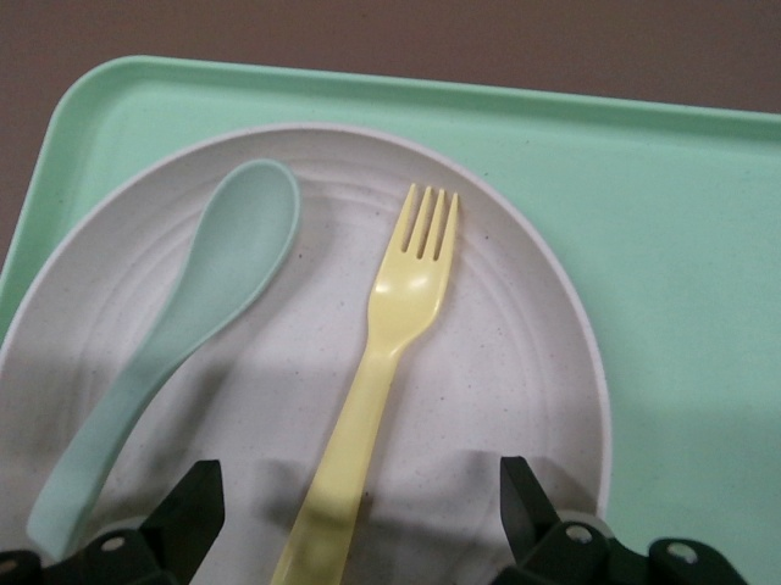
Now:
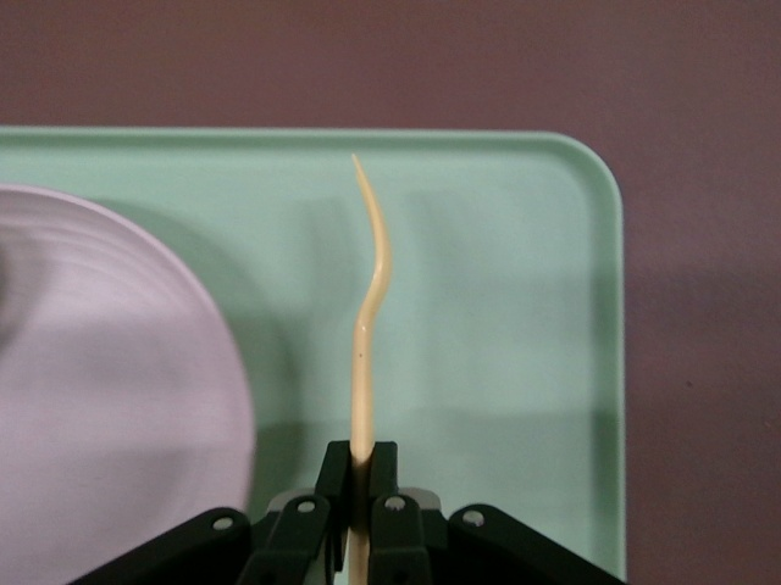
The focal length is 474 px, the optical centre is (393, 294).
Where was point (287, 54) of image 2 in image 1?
[634, 42]
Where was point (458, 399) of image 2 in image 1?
out of view
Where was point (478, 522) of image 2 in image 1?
on the gripper
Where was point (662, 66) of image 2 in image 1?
out of view
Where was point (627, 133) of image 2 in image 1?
out of view
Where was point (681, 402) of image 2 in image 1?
out of view
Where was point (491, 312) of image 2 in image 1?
out of view
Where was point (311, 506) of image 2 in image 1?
on the gripper
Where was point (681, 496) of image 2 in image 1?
out of view
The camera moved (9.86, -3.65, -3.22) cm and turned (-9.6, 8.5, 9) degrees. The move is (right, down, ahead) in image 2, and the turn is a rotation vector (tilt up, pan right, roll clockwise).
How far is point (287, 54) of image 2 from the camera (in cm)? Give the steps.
In image 1: (634, 42)
Lens distortion: small
Without the rotation = (634, 42) rotated by (9.6, -8.5, -9) degrees = (523, -84)
Parallax in x = 523 − 287 = 236 px
Pixels from centre = 523 − 393 = 130 px
Depth = (focal length × move right − pixels from centre × move ahead) / parallax = (474 × 9.86 − 130 × (-3.22)) / 236 = (4673.64 − (-418.6)) / 236 = 5092.24 / 236 = 21.6 cm
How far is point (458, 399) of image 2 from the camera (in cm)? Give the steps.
In image 1: out of view, so can't triangulate
Estimated depth ≈ 20.8 cm
